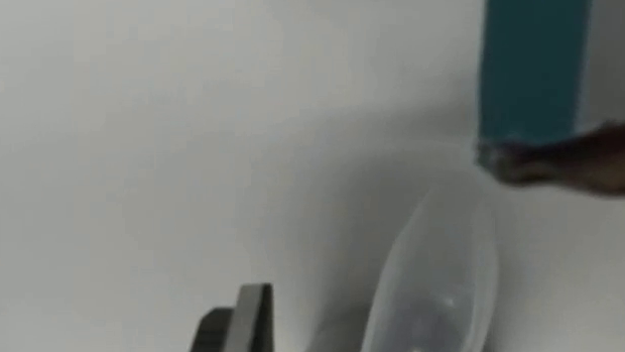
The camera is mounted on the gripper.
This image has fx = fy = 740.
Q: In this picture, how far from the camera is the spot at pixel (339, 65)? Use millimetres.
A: 251 millimetres
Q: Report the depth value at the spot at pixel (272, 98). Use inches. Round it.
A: 10 inches
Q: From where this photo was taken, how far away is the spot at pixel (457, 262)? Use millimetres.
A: 257 millimetres
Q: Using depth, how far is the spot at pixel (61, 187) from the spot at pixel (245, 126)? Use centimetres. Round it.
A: 8 centimetres
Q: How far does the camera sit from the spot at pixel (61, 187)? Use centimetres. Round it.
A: 28 centimetres
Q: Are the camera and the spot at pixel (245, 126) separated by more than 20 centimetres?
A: yes
